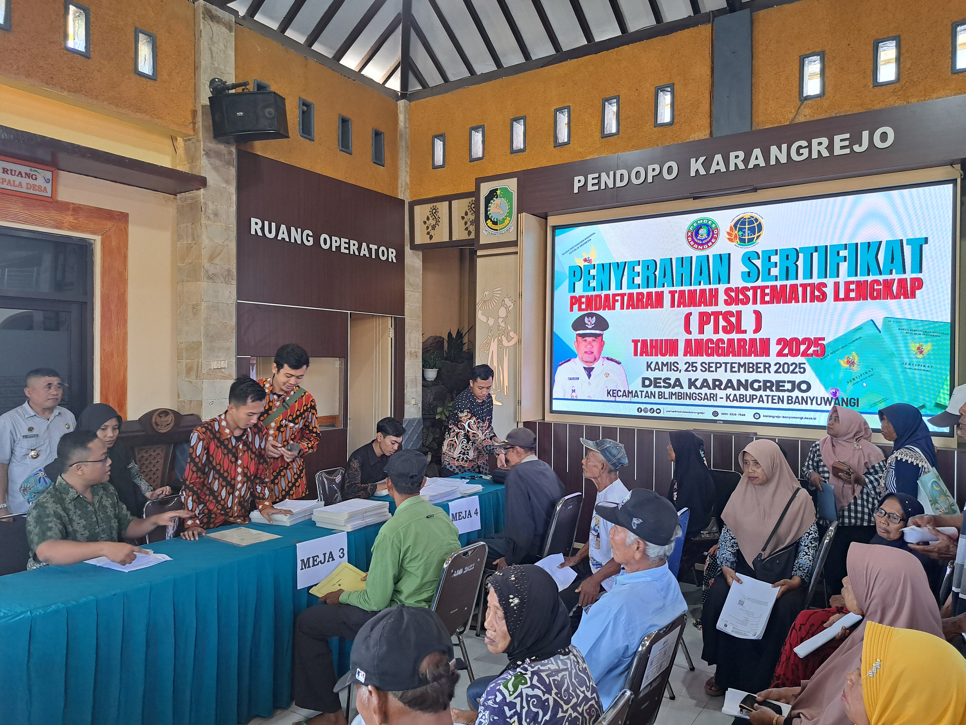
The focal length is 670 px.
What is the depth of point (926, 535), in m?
2.515
